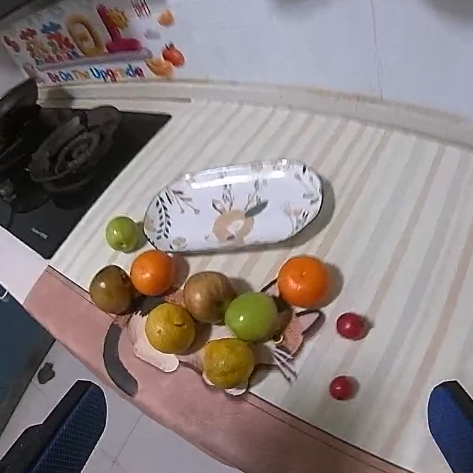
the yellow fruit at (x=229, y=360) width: 5.6 centimetres
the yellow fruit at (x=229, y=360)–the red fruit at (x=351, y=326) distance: 13.9 centimetres
